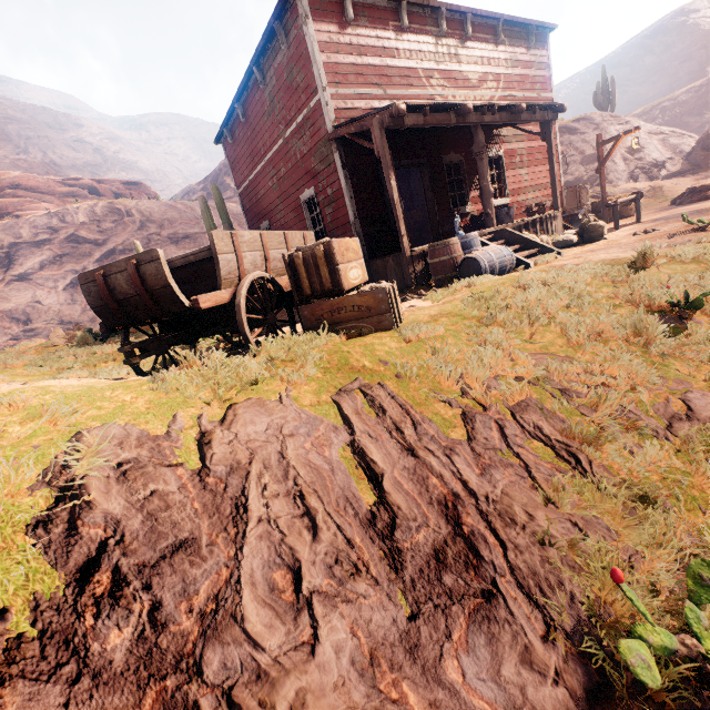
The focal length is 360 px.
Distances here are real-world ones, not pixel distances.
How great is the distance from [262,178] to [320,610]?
13796 mm

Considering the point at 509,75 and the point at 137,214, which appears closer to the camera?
the point at 509,75

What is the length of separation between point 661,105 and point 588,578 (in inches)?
2948

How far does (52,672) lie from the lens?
43.4 inches

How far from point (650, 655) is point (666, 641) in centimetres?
10

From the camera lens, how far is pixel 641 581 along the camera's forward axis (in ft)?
6.02

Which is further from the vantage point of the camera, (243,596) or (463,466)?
(463,466)

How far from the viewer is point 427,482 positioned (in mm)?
2121

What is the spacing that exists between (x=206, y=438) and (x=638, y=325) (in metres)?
3.84

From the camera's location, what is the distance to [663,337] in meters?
3.34

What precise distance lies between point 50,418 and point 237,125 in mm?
14255

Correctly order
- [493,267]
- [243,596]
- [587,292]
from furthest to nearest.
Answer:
[493,267], [587,292], [243,596]

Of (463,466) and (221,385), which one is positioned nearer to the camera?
(463,466)

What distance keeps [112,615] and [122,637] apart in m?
0.08

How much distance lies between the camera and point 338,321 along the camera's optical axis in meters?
4.07

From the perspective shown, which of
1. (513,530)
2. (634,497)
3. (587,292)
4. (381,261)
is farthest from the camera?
(381,261)

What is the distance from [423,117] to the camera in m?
7.46

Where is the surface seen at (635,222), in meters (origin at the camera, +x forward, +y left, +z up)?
(12.19, -9.62, 4.55)

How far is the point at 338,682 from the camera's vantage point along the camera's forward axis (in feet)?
4.29

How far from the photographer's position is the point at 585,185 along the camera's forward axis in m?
15.0

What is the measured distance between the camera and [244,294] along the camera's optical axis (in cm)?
387

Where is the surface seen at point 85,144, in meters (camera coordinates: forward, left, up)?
(71.44, 54.14, 42.30)

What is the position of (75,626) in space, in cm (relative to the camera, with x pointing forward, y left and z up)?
(120, 94, -92)
